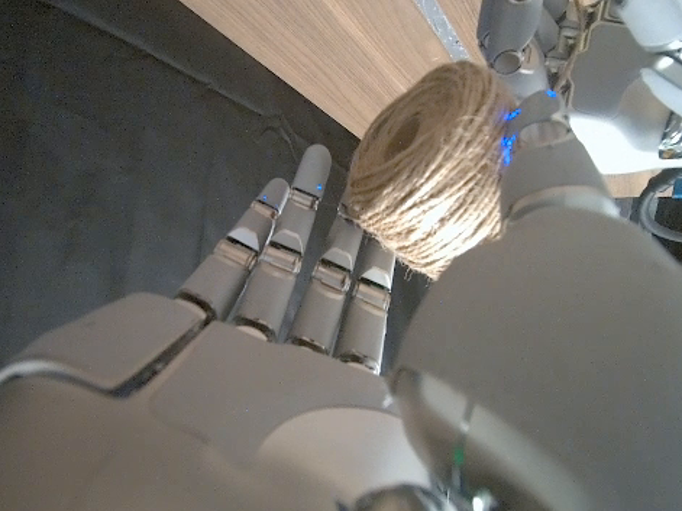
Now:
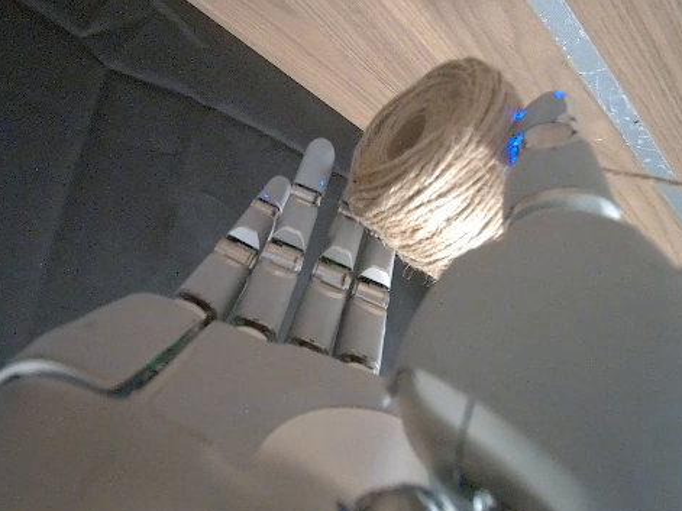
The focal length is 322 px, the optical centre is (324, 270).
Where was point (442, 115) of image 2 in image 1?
moved
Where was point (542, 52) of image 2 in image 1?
out of view
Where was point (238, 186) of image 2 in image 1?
[102, 100]
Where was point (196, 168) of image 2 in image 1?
[46, 77]
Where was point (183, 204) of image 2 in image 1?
[36, 119]
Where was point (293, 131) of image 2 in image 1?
[160, 41]
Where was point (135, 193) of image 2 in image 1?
out of view
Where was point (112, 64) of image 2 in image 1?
out of view
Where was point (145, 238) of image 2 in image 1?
out of view
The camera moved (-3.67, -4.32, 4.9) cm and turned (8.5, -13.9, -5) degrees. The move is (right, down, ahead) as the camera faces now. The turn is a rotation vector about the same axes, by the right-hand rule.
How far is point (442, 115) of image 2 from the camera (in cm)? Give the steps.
In image 1: it moved, so can't triangulate
Estimated depth ~ 10.9 cm
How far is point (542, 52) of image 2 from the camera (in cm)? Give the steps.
In image 1: out of view, so can't triangulate
Estimated depth ~ 28.3 cm
